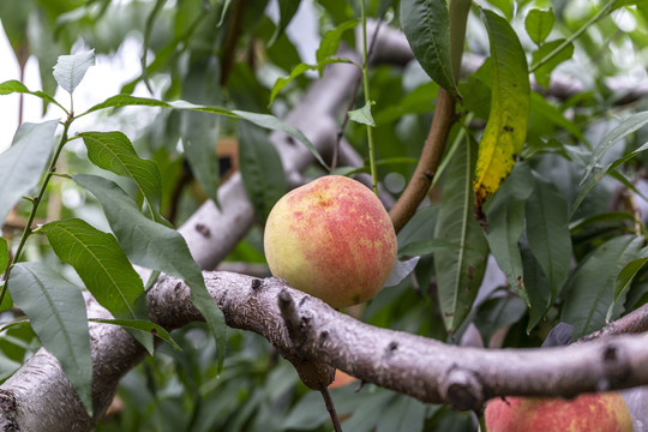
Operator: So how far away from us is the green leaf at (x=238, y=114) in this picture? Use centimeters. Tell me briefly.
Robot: Somewhere near 52.2 cm.
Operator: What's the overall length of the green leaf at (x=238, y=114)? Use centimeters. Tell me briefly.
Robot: Estimated 13.6 cm.
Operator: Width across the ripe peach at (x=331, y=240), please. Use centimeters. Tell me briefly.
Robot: The ripe peach at (x=331, y=240): about 6.9 cm.
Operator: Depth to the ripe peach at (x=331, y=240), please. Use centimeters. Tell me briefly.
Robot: Roughly 50.4 cm.
